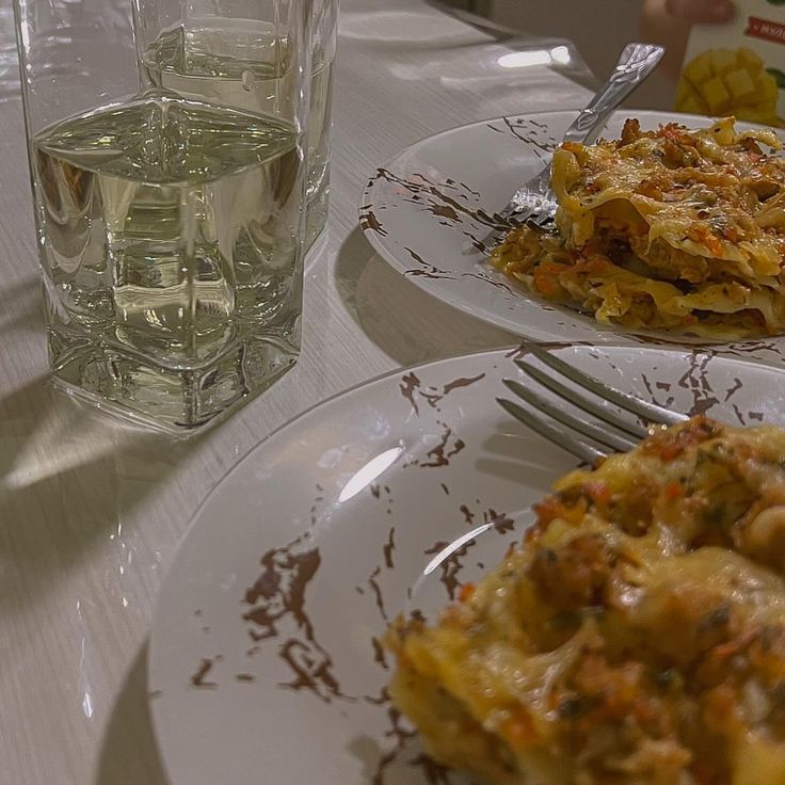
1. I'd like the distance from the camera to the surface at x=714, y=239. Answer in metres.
0.819 metres
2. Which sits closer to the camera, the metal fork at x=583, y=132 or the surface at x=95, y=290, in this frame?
the surface at x=95, y=290
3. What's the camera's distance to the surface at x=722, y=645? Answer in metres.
0.553 metres
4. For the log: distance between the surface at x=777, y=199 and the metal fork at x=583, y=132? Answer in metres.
0.165 metres
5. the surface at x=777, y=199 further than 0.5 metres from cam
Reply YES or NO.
YES
